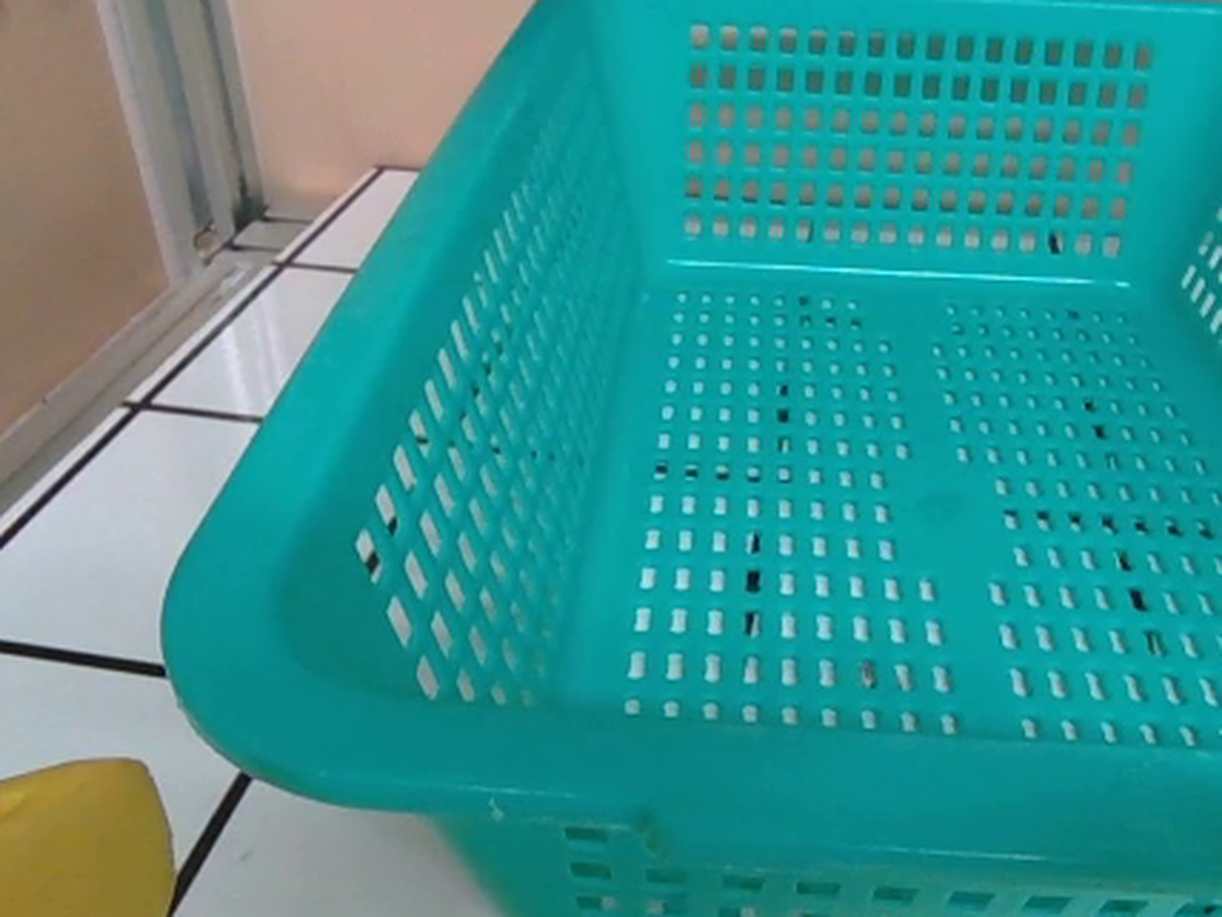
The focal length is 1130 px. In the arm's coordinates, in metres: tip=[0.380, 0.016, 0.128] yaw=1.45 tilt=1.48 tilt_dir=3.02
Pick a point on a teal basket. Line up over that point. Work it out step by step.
Teal basket: pixel (889, 444)
Going straight down, the gripper lands: below the picture
Error right in the picture ≈ 0.055 m
Error up in the picture ≈ 0.223 m
Picture right, in the arm's axes = (cos(yaw), sin(yaw)) = (cos(1.45), sin(1.45)) = (0.121, 0.993)
Picture up, in the arm's axes = (-sin(yaw), cos(yaw)) = (-0.993, 0.121)
Move = error right × picture right + error up × picture up = 0.055 × (0.121, 0.993) + 0.223 × (-0.993, 0.121) = (-0.215, 0.082) m
Target = tip + move = (0.380, 0.016) + (-0.215, 0.082) = (0.165, 0.098) m
Distance to move = √((-0.215)² + 0.082²) = 0.230 m
Already lined up (within 0.02 m)? 0.230 ≥ 0.02, so no
